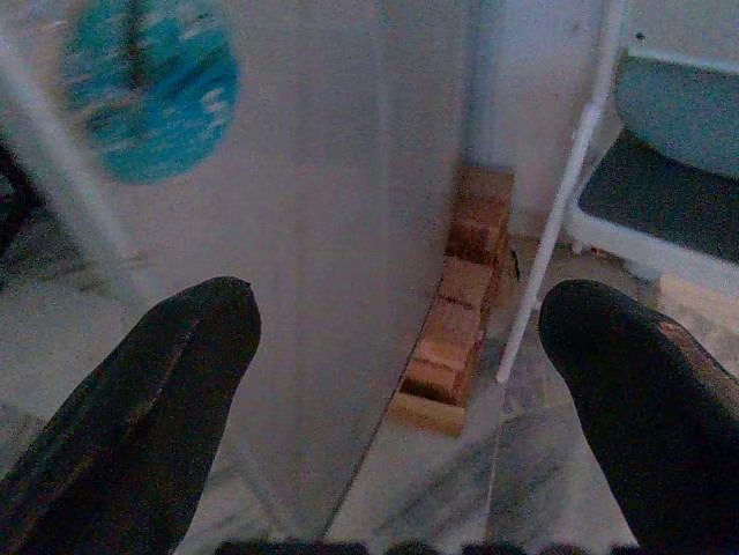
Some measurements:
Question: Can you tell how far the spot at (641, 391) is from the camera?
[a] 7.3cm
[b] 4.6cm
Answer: a

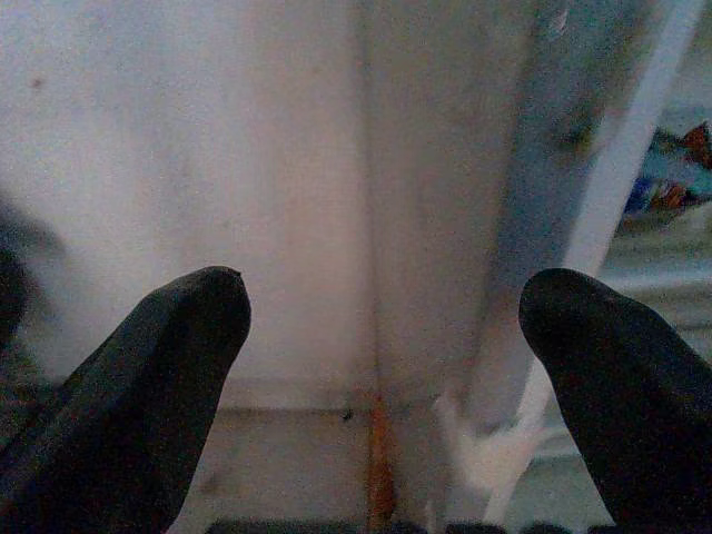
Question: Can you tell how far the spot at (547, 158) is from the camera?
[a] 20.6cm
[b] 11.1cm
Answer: b

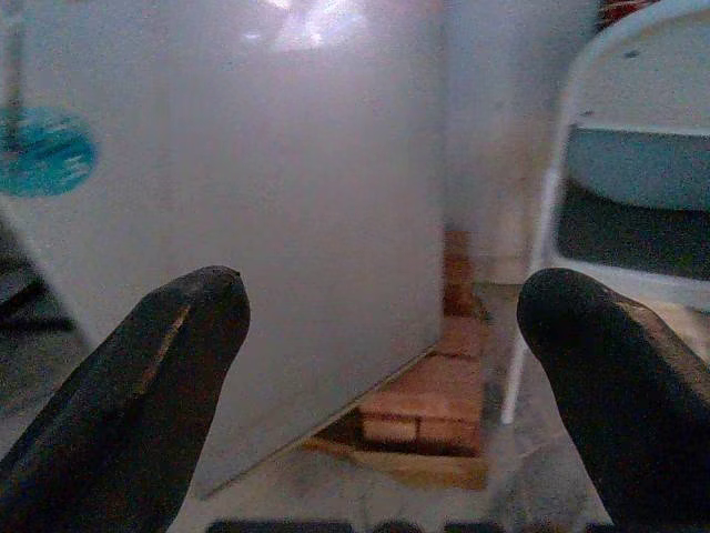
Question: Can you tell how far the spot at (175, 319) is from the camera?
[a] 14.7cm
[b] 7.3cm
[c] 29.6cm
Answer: b

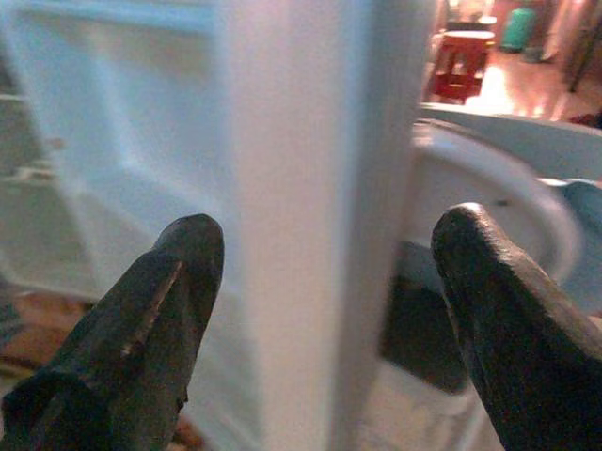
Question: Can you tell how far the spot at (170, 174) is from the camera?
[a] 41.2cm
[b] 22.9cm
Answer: a

